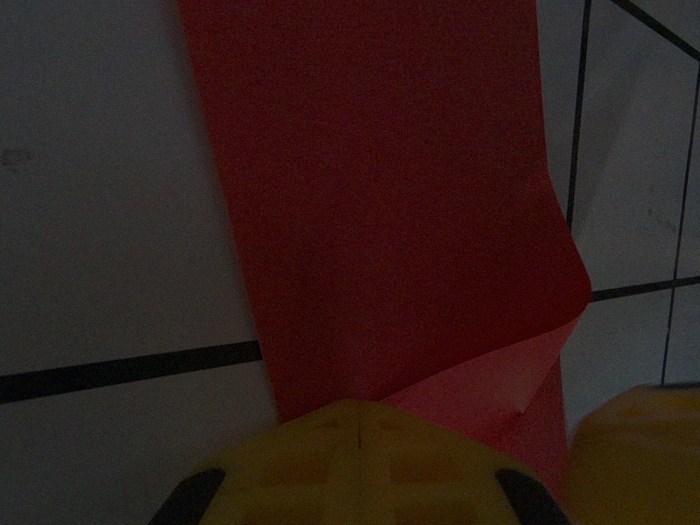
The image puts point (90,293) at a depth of 2.5 inches.
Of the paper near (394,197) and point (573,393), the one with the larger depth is point (573,393).
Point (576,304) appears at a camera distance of 5.5 inches.
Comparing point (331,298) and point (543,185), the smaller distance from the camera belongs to point (331,298).
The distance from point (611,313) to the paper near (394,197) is 4.7 inches.
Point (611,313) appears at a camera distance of 6.5 inches.
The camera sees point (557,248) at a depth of 5.3 inches.
